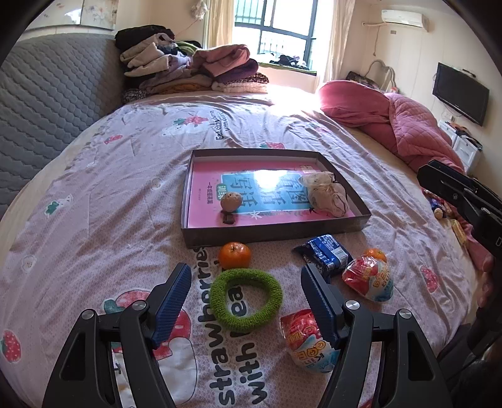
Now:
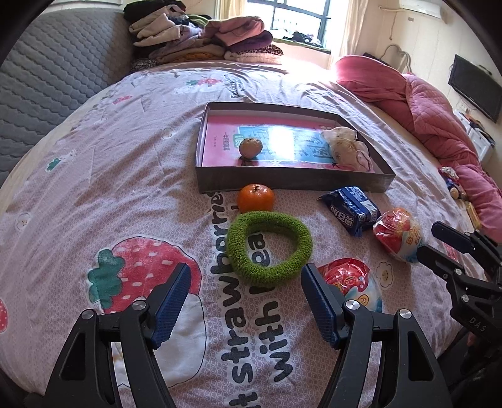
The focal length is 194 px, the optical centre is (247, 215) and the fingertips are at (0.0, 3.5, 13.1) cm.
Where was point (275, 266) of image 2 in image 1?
[250, 315]
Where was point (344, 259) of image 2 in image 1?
[307, 310]
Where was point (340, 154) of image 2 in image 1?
[316, 199]
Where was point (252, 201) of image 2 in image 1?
[231, 260]
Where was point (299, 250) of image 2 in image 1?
[270, 303]
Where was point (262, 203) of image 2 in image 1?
[240, 261]
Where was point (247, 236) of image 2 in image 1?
[227, 290]
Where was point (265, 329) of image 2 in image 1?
[244, 364]
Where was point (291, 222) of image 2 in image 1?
[264, 277]
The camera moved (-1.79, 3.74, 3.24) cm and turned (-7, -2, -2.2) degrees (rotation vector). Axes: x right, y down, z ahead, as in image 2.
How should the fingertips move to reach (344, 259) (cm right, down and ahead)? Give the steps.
In image 1: (307, 310)
Lens distortion: too large to triangulate
Depth by eye ≈ 14.3 cm
Right of the camera ≈ 8.0 cm
Down from the camera ≈ 3.7 cm
Offset = (right, down, depth) - fingertips = (8.0, 3.7, 14.3) - (0.0, 3.5, 13.1) = (8.0, 0.2, 1.2) cm
Would closing now pinch that exact spot? no
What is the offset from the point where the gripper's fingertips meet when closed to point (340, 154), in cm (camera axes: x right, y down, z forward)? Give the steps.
In image 1: (316, 199)
Lens distortion: too large to triangulate
Depth by eye ≈ 27.0 cm
Right of the camera ≈ 14.5 cm
Down from the camera ≈ -9.6 cm
Offset = (right, down, depth) - fingertips = (14.5, -9.6, 27.0) - (0.0, 3.5, 13.1) = (14.5, -13.1, 13.9) cm
Would closing now pinch that exact spot? no
